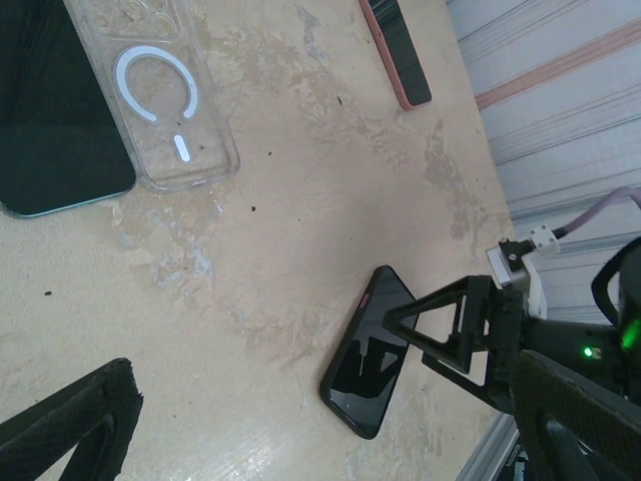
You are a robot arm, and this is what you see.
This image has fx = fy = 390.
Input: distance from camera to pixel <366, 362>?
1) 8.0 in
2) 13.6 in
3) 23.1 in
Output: 2)
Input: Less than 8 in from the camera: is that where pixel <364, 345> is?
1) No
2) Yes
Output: 1)
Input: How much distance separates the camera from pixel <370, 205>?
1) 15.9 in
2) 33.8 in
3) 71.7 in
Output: 1)
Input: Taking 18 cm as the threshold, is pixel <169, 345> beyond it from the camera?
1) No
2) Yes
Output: 2)
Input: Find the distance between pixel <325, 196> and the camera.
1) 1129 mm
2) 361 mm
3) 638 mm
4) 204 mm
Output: 2)
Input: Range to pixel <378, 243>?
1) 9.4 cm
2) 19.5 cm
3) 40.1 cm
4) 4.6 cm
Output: 3)
